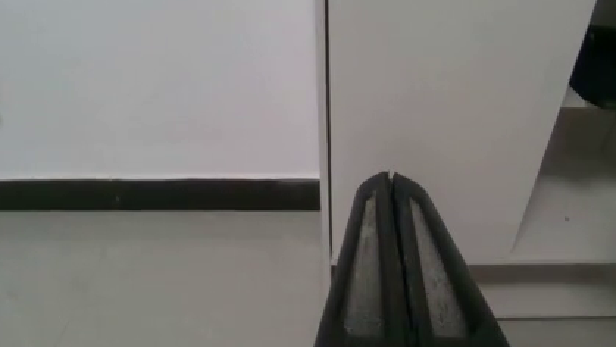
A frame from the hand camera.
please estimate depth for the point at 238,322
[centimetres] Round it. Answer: 72 centimetres.
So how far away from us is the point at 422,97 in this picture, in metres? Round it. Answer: 0.46 metres.
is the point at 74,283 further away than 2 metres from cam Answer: No.
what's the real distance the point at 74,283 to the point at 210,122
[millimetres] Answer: 339 millimetres.
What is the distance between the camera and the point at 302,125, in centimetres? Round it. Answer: 80 centimetres.
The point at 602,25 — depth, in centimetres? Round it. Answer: 67 centimetres.
